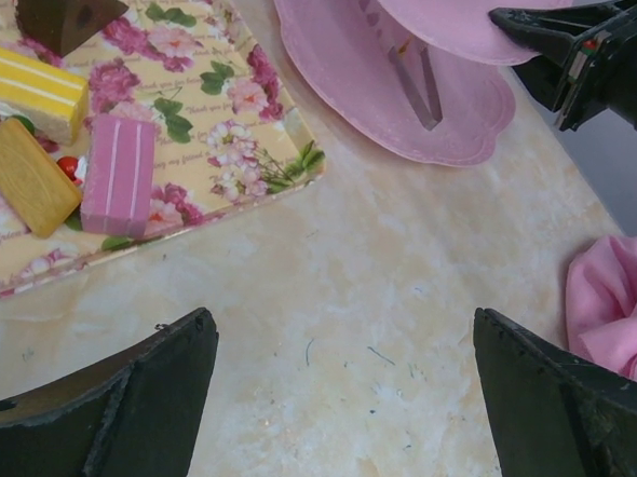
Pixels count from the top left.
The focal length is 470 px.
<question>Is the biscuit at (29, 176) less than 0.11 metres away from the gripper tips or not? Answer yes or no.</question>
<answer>No.</answer>
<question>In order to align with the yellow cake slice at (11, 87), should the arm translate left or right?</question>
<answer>Left.</answer>
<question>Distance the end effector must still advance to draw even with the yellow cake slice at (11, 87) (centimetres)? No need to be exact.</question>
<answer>15 centimetres.</answer>
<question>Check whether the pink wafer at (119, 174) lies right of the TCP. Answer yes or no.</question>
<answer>No.</answer>
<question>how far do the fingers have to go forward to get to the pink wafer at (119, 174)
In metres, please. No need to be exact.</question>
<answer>0.12 metres.</answer>
